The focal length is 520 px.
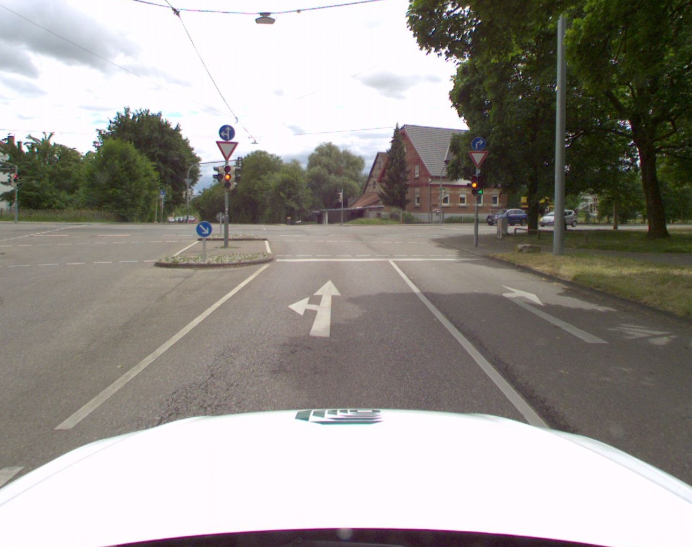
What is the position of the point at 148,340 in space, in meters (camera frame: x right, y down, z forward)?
(-2.28, 0.74, 6.05)

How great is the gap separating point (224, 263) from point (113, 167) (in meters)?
34.4

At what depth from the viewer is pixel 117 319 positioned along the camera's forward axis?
7181 mm

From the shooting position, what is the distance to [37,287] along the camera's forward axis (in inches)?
399

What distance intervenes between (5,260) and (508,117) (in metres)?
18.5

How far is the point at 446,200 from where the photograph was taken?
178 feet

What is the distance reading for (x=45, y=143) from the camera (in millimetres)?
44941

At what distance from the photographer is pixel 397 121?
174 ft

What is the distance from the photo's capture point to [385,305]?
27.6 ft

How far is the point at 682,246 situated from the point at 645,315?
1369cm

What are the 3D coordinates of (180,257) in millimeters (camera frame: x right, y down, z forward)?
(-4705, -485, 14669)

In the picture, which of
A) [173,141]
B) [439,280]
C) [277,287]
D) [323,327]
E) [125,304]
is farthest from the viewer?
[173,141]

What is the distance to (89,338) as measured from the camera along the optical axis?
6.14 m

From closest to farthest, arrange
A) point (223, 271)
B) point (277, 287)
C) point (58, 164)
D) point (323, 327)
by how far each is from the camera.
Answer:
point (323, 327) < point (277, 287) < point (223, 271) < point (58, 164)

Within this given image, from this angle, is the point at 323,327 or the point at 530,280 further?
the point at 530,280

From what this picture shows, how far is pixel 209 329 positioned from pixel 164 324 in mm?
722

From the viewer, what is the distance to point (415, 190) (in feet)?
182

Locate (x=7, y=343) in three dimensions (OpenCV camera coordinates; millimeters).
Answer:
(-3883, 771, 5995)

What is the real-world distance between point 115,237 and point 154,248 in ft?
23.0

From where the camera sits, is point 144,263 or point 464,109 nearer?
point 144,263

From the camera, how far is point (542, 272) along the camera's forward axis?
1289 cm

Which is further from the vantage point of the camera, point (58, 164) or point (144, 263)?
point (58, 164)

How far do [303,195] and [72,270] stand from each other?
55645 millimetres
